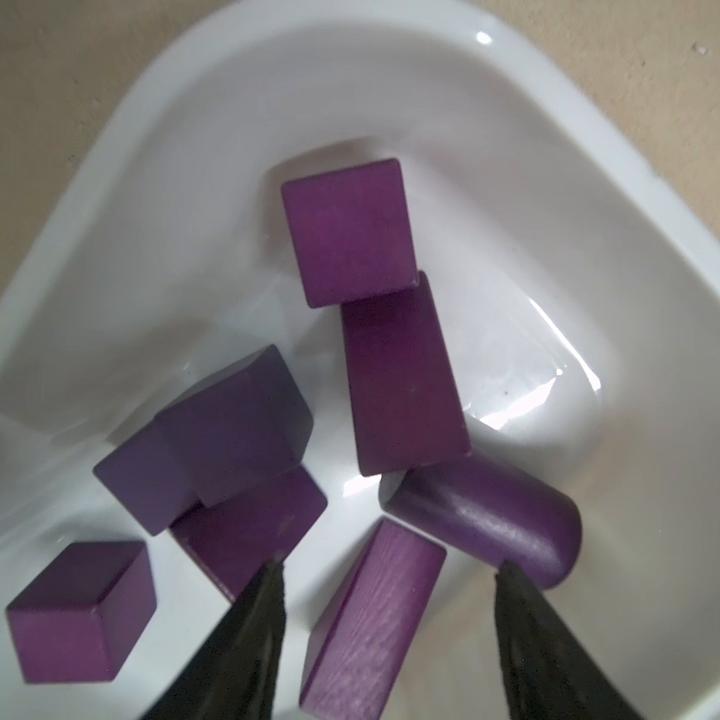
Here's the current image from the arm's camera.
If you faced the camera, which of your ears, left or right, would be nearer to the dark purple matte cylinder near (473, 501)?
Left
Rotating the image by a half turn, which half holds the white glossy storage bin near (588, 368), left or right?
Left
